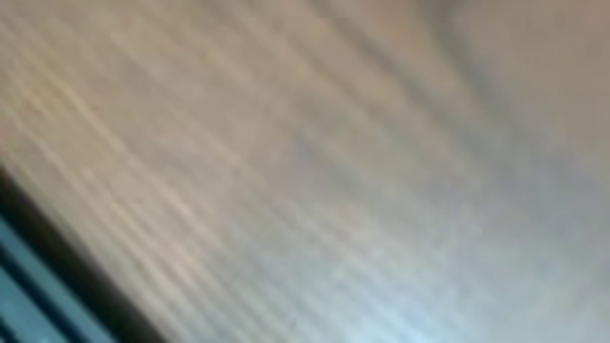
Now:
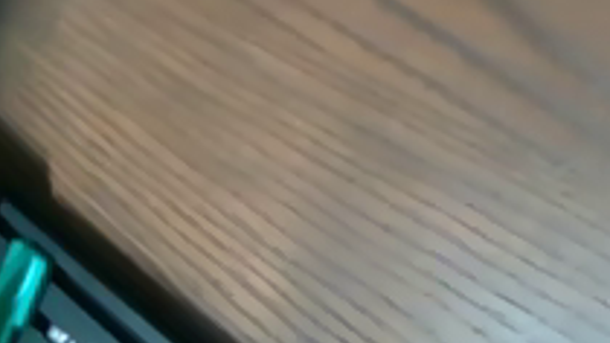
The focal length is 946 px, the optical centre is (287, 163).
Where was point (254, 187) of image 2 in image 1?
[189, 178]
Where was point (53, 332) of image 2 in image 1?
out of view
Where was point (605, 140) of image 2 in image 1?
[525, 194]
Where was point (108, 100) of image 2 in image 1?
[55, 68]
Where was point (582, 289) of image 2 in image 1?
[483, 324]
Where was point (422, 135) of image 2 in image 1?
[359, 158]
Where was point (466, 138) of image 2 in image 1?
[399, 168]
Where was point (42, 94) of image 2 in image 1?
out of view
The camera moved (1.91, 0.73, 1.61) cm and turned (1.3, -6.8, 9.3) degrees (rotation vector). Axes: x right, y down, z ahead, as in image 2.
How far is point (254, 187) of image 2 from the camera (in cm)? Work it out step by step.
Same point in image 1: (189, 178)
Lens distortion: small
Corrected for the turn = (189, 178) rotated by (-1.3, 6.8, -9.3) degrees = (307, 206)
Parallax in x = 307 - 254 = 53 px
Pixels from centre = 307 - 287 = 20 px
Depth = (focal length * move right - pixels from centre * move ahead) / parallax = (946 * 1.91 - 20 * 1.61) / 53 = (1806.86 - 32.2) / 53 = 1774.66 / 53 = 33.5 cm
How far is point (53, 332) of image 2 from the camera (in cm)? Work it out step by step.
Same point in image 1: out of view, so can't triangulate
Depth: about 36.0 cm
